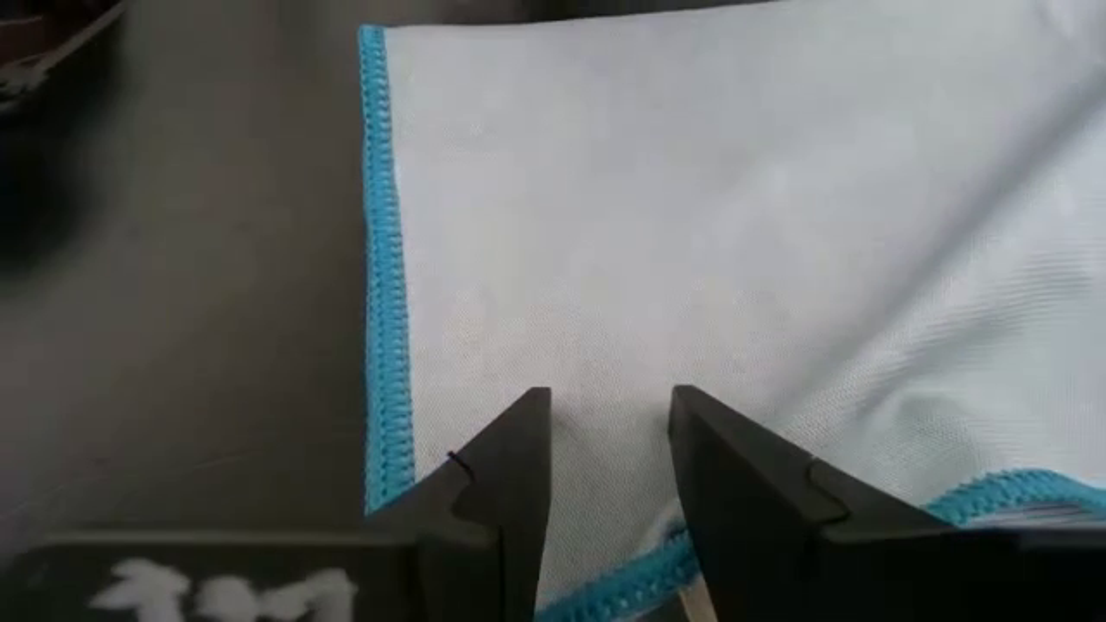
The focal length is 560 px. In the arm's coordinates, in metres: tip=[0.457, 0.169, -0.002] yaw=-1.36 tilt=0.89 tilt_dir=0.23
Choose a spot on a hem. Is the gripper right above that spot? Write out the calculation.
Hem: pixel (384, 260)
Going straight down, the gripper lands at: (605, 417)
Offset right in the picture ~ -0.048 m
Offset up in the picture ~ 0.035 m
Picture right, in the arm's axes = (cos(yaw), sin(yaw)) = (cos(-1.36), sin(-1.36)) = (0.209, -0.978)
Picture up, in the arm's axes = (-sin(yaw), cos(yaw)) = (0.978, 0.209)
Move = offset right * picture right + offset up * picture up = -0.048 * (0.209, -0.978) + 0.035 * (0.978, 0.209) = (0.024, 0.054) m
New position = tip + move = (0.457, 0.169) + (0.024, 0.054) = (0.481, 0.223) m
Length of the move = sqrt(0.024**2 + 0.054**2) = 0.059 m
Lined up (within 0.02 m)? 0.059 >= 0.02, so no
